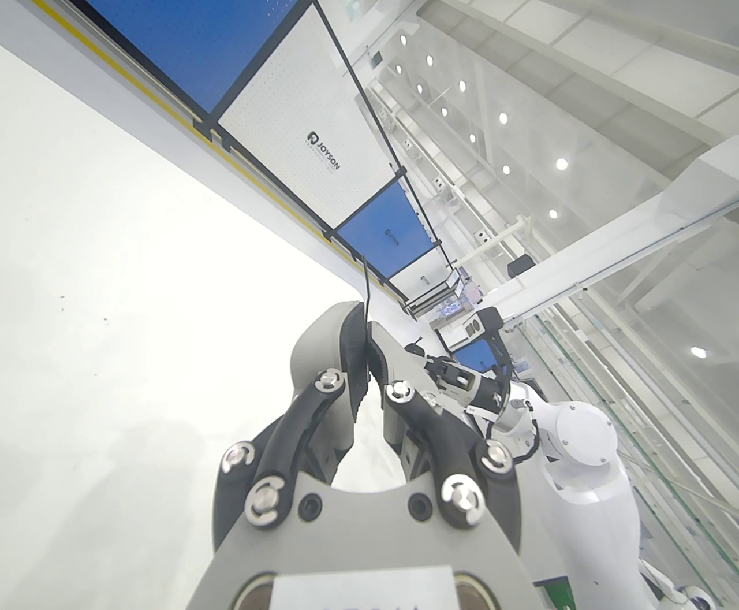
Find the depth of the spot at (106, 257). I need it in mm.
241 mm.

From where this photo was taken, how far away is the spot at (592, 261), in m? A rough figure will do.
3.13 m.

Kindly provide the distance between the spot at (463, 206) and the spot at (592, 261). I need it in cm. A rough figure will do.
283 cm.

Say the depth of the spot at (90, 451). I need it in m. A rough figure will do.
0.17 m.

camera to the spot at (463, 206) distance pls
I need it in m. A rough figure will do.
5.33 m.

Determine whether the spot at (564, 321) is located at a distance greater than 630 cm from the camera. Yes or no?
No.

